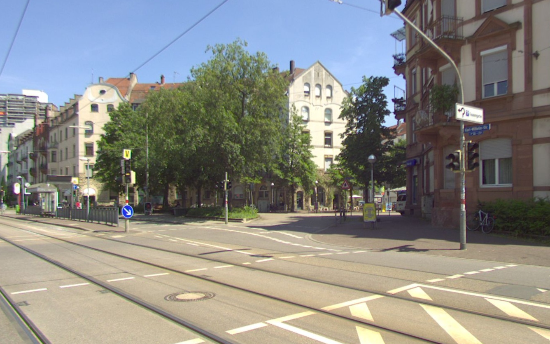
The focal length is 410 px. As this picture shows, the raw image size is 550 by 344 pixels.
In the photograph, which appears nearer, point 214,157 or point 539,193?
point 539,193

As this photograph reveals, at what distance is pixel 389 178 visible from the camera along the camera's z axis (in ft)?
79.9

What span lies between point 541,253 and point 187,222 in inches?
1015

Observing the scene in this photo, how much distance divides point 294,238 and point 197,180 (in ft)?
70.4

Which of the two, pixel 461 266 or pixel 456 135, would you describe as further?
pixel 456 135

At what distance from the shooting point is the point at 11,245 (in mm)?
15479

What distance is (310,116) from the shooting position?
191ft

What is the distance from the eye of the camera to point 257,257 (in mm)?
10548

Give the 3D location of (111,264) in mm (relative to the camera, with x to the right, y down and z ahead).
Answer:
(-3946, 2188, 10047)

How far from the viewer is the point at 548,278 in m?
7.44

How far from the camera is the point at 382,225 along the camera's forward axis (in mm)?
22596

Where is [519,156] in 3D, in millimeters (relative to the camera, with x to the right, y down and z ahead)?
(9888, -605, 16207)

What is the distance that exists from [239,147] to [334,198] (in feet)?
116

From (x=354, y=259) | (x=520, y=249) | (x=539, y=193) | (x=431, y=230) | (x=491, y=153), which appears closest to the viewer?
(x=354, y=259)

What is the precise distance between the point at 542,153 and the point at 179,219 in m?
28.8

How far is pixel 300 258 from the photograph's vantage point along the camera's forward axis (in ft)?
35.0

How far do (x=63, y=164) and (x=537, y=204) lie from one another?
77092 millimetres

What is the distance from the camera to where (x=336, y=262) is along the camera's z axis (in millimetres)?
9820

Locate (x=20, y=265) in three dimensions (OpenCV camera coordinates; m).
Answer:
(-6.23, 2.23, 10.31)

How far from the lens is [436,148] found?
79.2 feet

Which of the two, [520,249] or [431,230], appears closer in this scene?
[520,249]

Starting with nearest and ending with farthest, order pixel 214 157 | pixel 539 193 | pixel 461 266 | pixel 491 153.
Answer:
pixel 461 266, pixel 539 193, pixel 491 153, pixel 214 157

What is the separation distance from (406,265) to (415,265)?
0.18m
